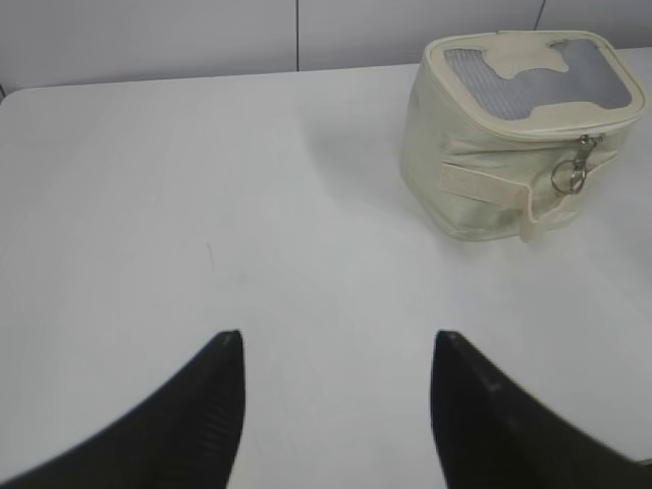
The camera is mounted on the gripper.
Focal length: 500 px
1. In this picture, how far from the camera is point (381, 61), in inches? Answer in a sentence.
The depth at point (381, 61) is 31.5 inches.
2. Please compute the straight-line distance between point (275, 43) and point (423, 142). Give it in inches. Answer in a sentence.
A straight line from point (275, 43) to point (423, 142) would be 13.4 inches long.
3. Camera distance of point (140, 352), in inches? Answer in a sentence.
Looking through the camera, point (140, 352) is about 16.3 inches away.
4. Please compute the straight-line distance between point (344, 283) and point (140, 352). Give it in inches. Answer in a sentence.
A straight line from point (344, 283) to point (140, 352) would be 7.3 inches long.
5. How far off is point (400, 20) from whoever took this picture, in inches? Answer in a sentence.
The depth of point (400, 20) is 29.9 inches.
